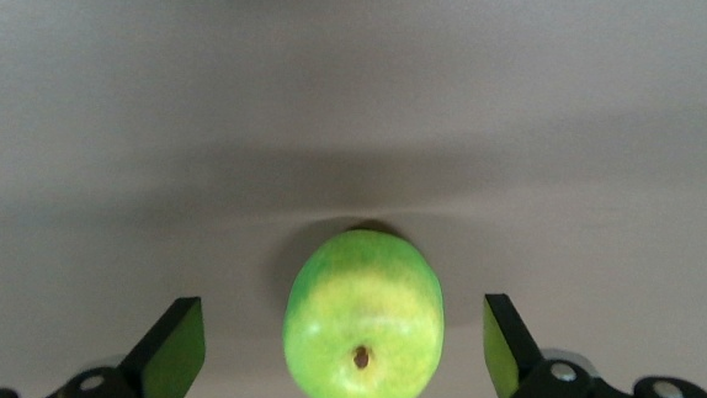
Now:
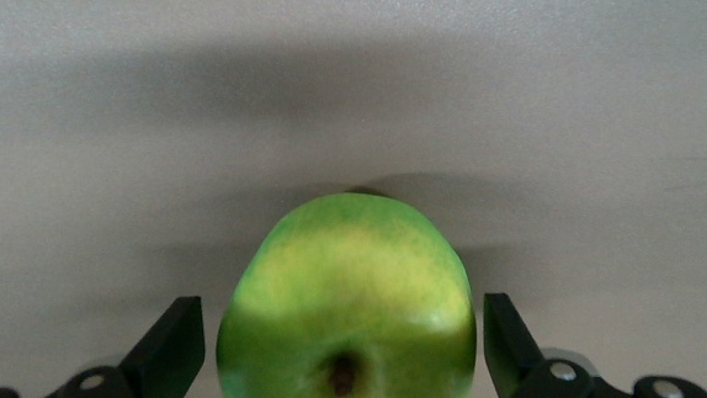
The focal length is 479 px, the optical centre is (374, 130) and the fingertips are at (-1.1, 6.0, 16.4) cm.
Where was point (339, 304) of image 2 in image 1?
[361, 321]
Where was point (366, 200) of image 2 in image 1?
[376, 242]
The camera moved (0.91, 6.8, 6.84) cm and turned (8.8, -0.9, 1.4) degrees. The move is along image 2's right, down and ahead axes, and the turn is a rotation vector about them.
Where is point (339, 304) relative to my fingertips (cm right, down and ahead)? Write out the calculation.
Same point in image 1: (361, 321)
Lens distortion: small
Corrected for the turn = (361, 321) rotated by (-8.8, 0.9, -1.4) degrees = (374, 413)
Shift in y = 413 − 304 = 109 px
Pixels from centre = 413 − 130 = 283 px
Depth = (focal length × move down − pixels from centre × move ahead) ÷ shift = (479 × 6.8 − 283 × 6.84) ÷ 109 = (3257.2 − 1935.72) ÷ 109 = 1321.48 ÷ 109 = 12.1 cm
Right of the camera = (x − centre x) × depth ÷ focal length = (339 − 374) × 12.1 ÷ 479 = -0.9 cm
Down from the camera = (y − centre y) × depth ÷ focal length = (304 − 130) × 12.1 ÷ 479 = 4.4 cm
Offset = (right, down, depth) − fingertips = (-0.9, 4.4, 12.1) − (-1.1, 6.0, 16.4) = (0.2, -1.6, -4.3) cm
Between the fingers? no
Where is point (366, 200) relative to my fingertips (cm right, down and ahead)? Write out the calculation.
Same point in image 1: (376, 242)
Lens distortion: small
Corrected for the turn = (376, 242) rotated by (-8.8, 0.9, -1.4) degrees = (388, 323)
Shift in y = 323 − 200 = 123 px
Pixels from centre = 323 − 130 = 193 px
Depth = (focal length × move down − pixels from centre × move ahead) ÷ shift = (479 × 6.8 − 193 × 6.84) ÷ 123 = (3257.2 − 1320.12) ÷ 123 = 1937.08 ÷ 123 = 15.7 cm
Right of the camera = (x − centre x) × depth ÷ focal length = (366 − 374) × 15.7 ÷ 479 = -0.3 cm
Down from the camera = (y − centre y) × depth ÷ focal length = (200 − 130) × 15.7 ÷ 479 = 2.3 cm
Offset = (right, down, depth) − fingertips = (-0.3, 2.3, 15.7) − (-1.1, 6.0, 16.4) = (0.8, -3.7, -0.7) cm
Between the fingers? no
